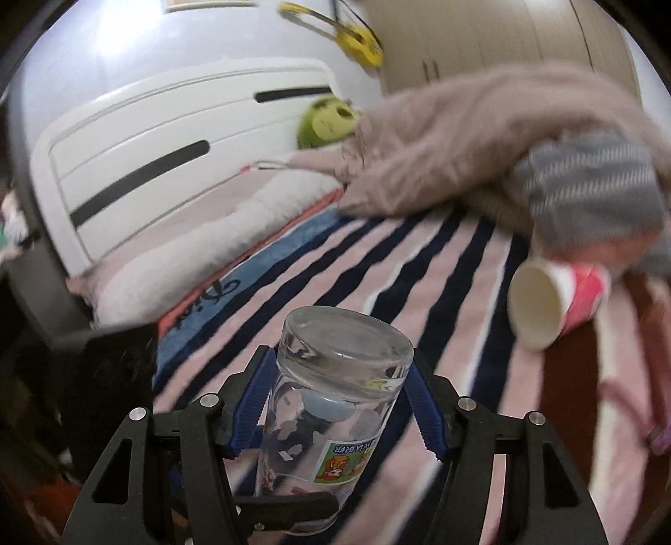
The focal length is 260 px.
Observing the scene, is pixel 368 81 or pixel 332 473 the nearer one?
pixel 332 473

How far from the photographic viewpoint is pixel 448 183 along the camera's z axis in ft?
1.313

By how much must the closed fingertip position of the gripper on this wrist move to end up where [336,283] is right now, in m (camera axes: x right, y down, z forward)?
(0.001, -0.039, 0.227)

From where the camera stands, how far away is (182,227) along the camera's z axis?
507 mm

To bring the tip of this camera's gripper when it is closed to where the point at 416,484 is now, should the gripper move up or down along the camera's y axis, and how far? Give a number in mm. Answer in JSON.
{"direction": "down", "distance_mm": 111}

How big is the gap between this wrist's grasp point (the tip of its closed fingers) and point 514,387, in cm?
17.1

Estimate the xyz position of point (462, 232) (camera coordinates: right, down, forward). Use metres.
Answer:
(0.229, -0.093, 0.417)

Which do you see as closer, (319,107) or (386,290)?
(386,290)

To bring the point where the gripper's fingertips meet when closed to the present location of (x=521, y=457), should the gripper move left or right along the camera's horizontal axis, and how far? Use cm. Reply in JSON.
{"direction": "right", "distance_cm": 5.8}

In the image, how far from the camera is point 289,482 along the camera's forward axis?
0.299ft

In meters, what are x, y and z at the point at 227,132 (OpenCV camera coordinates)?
(-0.394, -0.560, 0.769)

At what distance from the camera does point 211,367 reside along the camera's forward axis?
27.5 cm

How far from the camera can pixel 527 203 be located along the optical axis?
31.0 cm

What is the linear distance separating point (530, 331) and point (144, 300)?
1.606ft

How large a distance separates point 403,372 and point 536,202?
13.99 inches

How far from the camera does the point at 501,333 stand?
0.225 metres

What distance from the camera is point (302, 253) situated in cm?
44.7

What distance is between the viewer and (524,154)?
11.51 inches

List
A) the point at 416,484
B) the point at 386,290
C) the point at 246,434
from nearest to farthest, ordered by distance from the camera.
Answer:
the point at 246,434 → the point at 416,484 → the point at 386,290

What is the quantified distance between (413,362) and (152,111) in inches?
38.16

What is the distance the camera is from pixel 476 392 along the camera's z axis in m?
0.185

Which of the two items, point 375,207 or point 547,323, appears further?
point 375,207

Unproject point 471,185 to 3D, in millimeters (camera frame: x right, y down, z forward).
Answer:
(246, -180, 394)

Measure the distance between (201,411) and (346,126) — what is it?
1202mm

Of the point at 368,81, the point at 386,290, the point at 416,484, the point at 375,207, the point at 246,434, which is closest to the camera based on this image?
the point at 246,434

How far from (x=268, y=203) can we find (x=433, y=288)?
385 mm

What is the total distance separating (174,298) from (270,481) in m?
0.348
